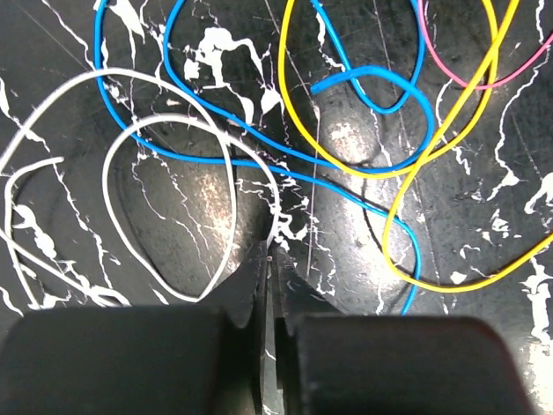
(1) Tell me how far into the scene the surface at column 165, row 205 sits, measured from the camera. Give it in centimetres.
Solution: 15.6 cm
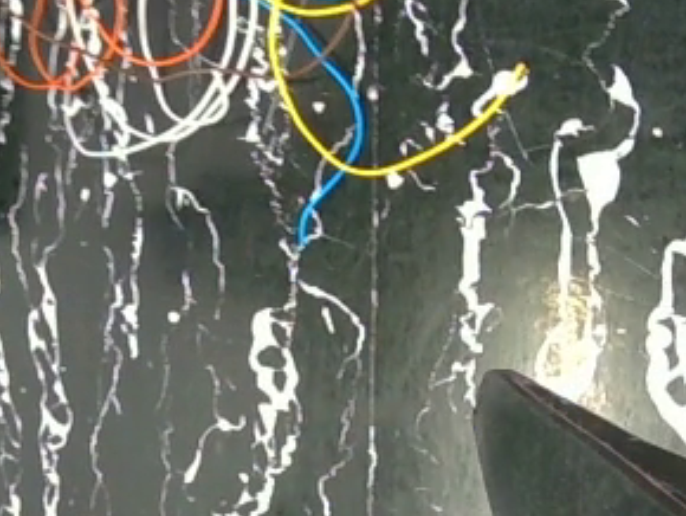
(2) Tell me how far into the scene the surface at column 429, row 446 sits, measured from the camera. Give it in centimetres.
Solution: 36.2 cm
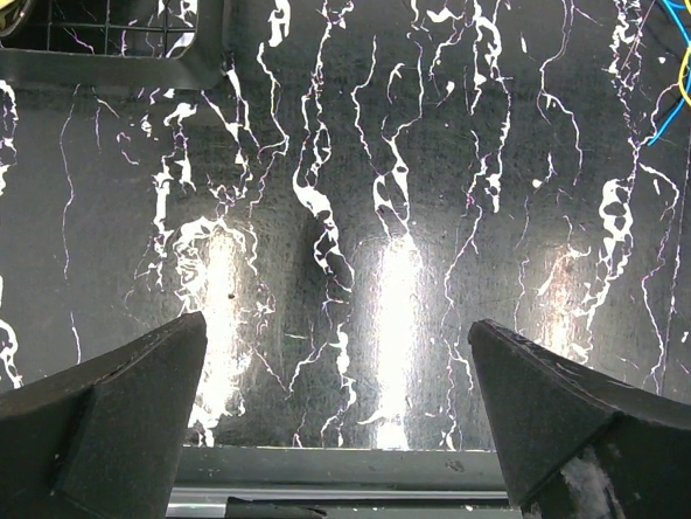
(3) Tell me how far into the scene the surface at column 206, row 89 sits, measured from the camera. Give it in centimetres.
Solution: 30.2 cm
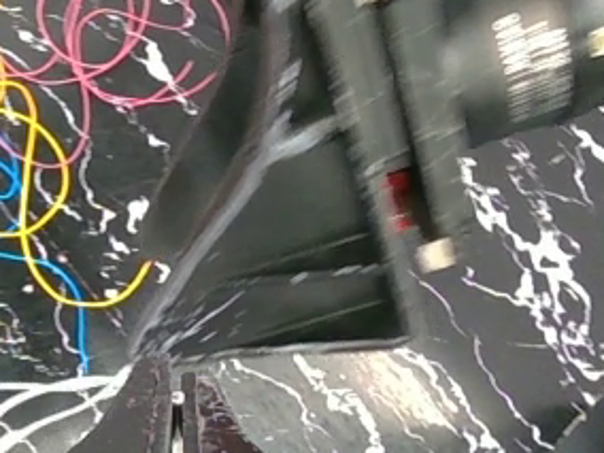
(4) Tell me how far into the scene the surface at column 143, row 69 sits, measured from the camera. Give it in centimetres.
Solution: 53.1 cm
